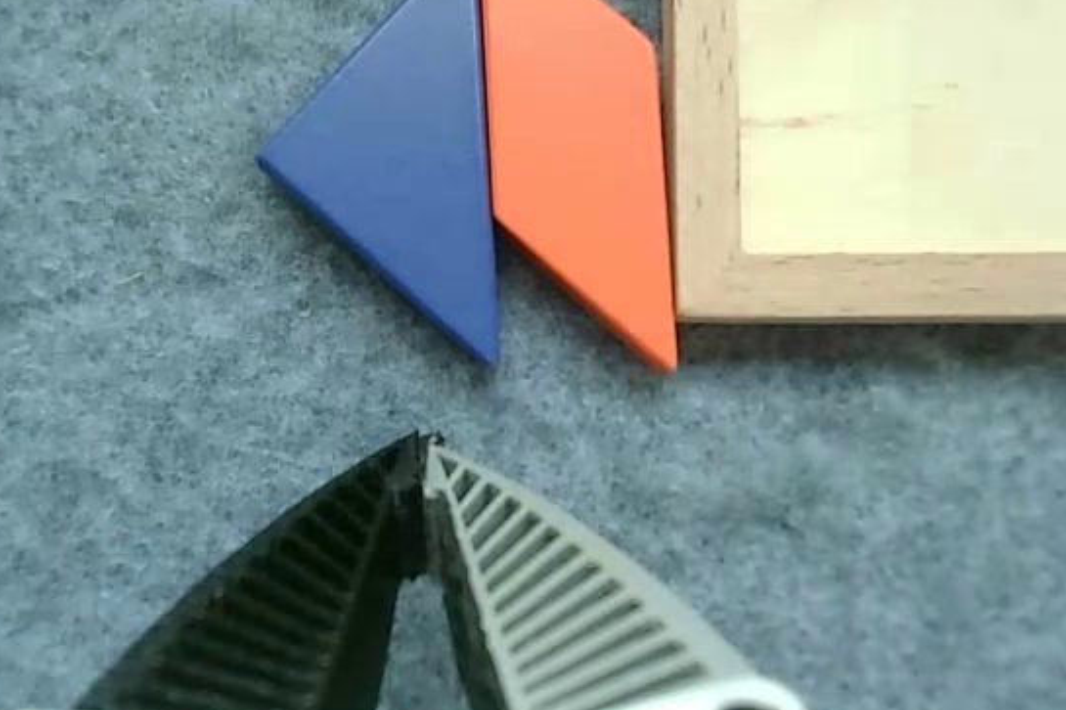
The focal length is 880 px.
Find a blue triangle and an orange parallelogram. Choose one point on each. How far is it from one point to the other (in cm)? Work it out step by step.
Blue triangle: pixel (384, 155), depth ≈ 12.7 cm
Orange parallelogram: pixel (579, 194), depth ≈ 12.7 cm
Offset in the image plane ≈ 2.9 cm
Depth offset = 12.7 - 12.7 = 0.0 cm
Straight-line distance = sqrt(offset in the image plane^2 + depth offset^2) = sqrt(2.9^2 + 0.0^2) = 2.9 cm
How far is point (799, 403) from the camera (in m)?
0.13
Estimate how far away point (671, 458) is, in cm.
13.1
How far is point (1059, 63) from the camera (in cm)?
13.3
